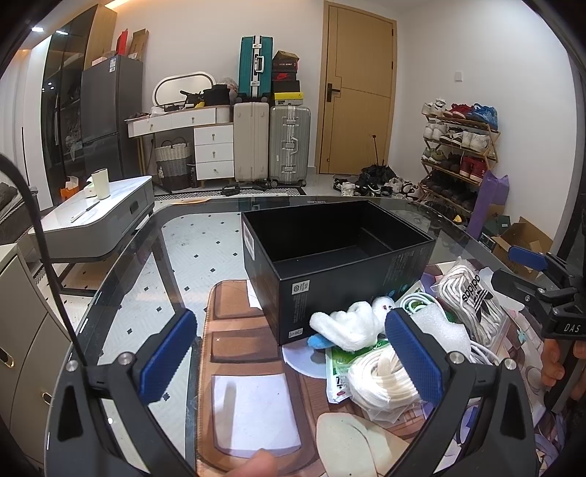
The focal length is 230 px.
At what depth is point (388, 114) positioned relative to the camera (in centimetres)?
210.0

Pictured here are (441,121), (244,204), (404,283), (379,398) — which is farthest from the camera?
(441,121)

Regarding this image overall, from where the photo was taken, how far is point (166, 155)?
65.81 inches

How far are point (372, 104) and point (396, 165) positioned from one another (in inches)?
29.40

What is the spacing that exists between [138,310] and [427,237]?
1.087 feet

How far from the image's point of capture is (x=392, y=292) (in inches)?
8.19

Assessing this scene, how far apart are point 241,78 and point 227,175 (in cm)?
86.0

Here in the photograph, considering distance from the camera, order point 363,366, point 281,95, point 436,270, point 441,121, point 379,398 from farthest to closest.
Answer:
point 281,95
point 441,121
point 436,270
point 363,366
point 379,398

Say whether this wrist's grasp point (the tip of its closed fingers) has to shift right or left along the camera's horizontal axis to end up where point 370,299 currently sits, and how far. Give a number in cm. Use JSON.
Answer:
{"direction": "right", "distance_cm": 7.3}

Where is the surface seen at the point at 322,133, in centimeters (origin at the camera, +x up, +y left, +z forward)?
(117.0, -32.9, 217.1)

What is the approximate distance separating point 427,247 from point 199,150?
6.267ft

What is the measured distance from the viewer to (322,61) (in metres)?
1.727

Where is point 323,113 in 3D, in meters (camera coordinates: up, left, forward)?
(1.357, -0.335, 2.052)

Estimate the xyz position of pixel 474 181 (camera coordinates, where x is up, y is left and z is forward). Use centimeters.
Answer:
(42.0, -123.0, 109.3)

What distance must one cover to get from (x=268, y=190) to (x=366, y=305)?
175.8cm

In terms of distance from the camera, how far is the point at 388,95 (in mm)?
1978

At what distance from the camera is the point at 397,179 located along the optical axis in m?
1.971

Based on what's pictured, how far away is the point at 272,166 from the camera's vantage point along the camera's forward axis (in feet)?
6.065

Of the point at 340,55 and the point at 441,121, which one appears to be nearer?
the point at 441,121

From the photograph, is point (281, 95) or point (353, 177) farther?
point (353, 177)

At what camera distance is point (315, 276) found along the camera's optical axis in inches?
5.77

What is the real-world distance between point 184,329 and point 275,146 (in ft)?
6.121

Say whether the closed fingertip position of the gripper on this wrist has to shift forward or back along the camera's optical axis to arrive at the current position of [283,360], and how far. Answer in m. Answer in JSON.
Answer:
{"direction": "forward", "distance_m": 0.032}

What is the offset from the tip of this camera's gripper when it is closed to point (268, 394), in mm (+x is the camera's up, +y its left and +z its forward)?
(-75, 16, 5)

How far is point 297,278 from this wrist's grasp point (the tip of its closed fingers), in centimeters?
1.7

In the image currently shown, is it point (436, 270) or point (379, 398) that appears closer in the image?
point (379, 398)

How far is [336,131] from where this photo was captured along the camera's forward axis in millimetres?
2171
